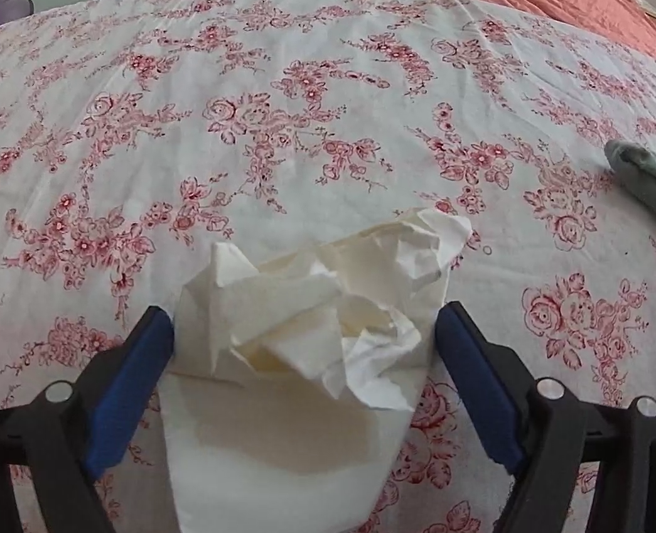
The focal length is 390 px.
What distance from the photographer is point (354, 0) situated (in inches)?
9.73

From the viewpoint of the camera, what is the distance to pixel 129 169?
0.502 ft

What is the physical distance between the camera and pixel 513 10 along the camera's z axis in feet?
0.85

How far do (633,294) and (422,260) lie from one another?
4.41 inches

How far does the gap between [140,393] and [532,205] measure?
0.521 feet

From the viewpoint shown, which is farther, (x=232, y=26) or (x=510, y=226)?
(x=232, y=26)

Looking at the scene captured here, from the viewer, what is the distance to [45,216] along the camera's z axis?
139mm

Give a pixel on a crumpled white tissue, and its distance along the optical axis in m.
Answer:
(309, 341), 0.080 m

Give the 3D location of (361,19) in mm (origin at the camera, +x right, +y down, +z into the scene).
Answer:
(26, -169, 228)

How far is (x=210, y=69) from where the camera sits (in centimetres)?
19.3

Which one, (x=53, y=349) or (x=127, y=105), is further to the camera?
(x=127, y=105)

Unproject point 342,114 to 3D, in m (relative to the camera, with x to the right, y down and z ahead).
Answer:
(0.007, -0.071, 0.173)

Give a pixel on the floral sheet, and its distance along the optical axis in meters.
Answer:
(309, 90), 0.182 meters

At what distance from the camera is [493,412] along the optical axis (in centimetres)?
7.3

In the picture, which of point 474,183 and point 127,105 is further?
point 127,105

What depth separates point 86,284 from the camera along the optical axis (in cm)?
12.4

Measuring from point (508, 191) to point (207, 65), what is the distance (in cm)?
17.7

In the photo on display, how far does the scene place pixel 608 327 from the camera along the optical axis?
12.1cm

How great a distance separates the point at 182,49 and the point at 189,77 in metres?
0.04
